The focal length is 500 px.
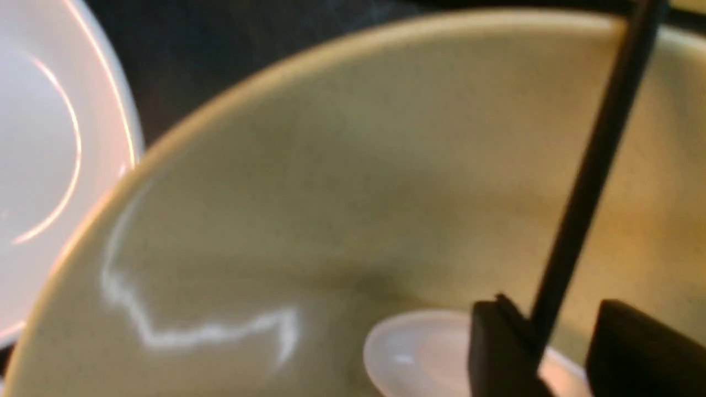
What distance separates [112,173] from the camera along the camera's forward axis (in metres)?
0.177

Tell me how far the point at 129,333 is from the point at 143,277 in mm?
18

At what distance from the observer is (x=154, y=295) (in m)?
0.128

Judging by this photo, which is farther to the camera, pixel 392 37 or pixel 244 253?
pixel 244 253

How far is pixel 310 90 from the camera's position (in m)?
0.105

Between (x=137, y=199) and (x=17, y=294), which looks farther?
(x=17, y=294)

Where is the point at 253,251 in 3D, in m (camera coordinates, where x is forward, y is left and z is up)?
(0.138, 0.030, -0.012)

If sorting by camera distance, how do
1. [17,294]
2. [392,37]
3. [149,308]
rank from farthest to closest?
[17,294] → [149,308] → [392,37]

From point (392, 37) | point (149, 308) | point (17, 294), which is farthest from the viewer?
point (17, 294)

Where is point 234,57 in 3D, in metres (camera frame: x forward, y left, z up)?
(0.174, 0.044, 0.052)

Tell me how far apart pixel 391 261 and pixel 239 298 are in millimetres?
50

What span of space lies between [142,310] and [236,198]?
0.127ft

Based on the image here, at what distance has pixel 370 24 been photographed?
17.0 centimetres

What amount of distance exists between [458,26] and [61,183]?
5.92 inches

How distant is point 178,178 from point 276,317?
7.4 centimetres

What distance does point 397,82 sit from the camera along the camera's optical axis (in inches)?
4.30

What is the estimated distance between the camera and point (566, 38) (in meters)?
0.103

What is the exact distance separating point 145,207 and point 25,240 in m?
0.106

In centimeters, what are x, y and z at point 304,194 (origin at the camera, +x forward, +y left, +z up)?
(13.0, 1.5, 0.4)

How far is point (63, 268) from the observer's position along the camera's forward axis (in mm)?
106

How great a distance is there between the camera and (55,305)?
4.31 inches

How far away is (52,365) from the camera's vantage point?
0.381ft

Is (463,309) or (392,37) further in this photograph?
(463,309)
